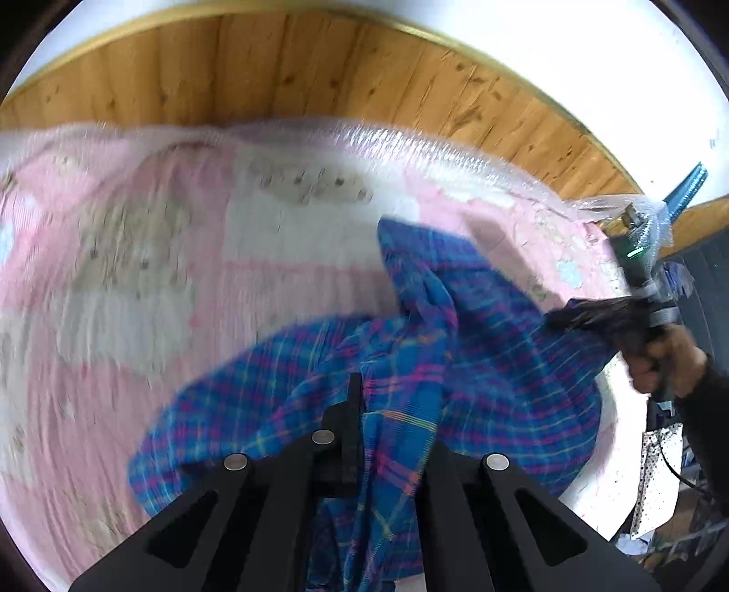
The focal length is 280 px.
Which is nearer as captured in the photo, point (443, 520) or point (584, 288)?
point (443, 520)

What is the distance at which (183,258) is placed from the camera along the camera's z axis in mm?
240

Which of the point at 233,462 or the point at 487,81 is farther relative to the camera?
the point at 487,81

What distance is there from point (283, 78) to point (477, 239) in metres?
0.35

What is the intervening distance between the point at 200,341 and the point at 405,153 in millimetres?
388

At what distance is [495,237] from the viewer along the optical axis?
1.253 feet

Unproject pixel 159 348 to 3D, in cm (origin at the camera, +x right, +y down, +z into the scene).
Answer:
(-18.5, 3.8, 20.2)

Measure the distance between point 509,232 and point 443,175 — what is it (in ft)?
0.47

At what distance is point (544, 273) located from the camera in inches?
15.02

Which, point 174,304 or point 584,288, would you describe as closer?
point 174,304

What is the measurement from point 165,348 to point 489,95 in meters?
0.55

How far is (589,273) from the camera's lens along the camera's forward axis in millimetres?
439

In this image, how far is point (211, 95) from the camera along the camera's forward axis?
250 millimetres

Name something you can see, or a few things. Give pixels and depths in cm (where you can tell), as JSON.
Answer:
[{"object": "pink quilted cover", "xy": [160, 273], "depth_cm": 22.7}, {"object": "plaid shirt", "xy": [410, 364]}]

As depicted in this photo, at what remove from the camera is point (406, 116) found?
37.5 cm

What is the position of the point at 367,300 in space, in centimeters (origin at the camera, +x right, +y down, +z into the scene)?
(0.3, -0.6, 28.2)

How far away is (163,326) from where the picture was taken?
0.21 m

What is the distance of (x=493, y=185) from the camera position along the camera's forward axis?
1.426ft
